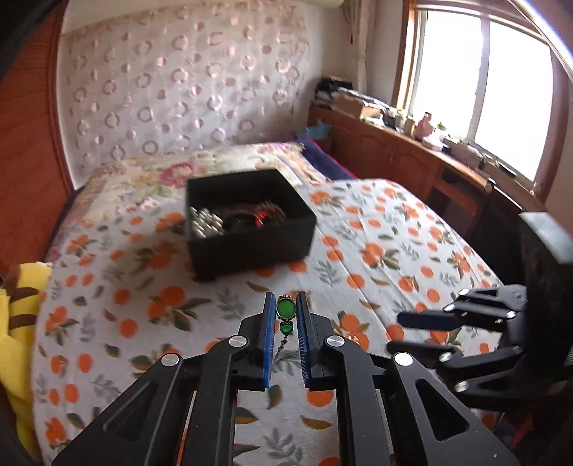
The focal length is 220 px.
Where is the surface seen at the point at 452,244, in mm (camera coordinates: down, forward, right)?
(0, 308, 294)

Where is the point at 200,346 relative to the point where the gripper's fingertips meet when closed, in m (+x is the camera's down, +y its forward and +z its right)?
(0.052, 0.032, -0.073)

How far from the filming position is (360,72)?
1.537 m

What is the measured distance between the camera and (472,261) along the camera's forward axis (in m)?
0.280

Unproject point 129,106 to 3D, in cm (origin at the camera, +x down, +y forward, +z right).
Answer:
(-116.9, 123.6, -132.7)

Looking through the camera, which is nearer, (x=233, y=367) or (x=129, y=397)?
(x=129, y=397)

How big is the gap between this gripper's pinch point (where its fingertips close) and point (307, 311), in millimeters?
33

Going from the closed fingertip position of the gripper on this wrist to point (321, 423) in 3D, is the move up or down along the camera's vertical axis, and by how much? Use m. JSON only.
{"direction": "down", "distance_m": 0.100}

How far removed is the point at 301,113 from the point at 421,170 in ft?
4.574

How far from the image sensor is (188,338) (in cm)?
16.7

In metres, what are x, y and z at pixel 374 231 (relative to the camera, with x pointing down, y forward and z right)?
(-0.019, 0.306, 0.130)

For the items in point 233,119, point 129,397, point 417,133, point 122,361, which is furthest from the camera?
point 233,119

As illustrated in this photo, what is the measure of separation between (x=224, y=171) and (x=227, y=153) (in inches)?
10.06

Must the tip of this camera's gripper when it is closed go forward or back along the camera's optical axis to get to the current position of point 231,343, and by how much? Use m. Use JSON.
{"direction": "back", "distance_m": 0.054}

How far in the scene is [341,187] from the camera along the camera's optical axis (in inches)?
15.62

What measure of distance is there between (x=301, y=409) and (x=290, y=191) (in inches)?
9.01

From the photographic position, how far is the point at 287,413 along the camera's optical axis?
0.427ft

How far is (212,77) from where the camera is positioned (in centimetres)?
142.9

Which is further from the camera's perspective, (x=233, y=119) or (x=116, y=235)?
(x=233, y=119)

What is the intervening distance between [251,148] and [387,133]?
95.0 cm

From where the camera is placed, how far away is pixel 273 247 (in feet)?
0.720

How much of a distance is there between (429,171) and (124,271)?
4.831 ft

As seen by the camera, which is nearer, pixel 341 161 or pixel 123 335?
pixel 123 335

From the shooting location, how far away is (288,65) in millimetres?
1573

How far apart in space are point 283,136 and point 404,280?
7.115ft

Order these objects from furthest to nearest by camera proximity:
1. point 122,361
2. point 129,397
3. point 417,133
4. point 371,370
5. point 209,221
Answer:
1. point 417,133
2. point 209,221
3. point 122,361
4. point 371,370
5. point 129,397

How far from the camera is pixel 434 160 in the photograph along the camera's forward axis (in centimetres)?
104.1
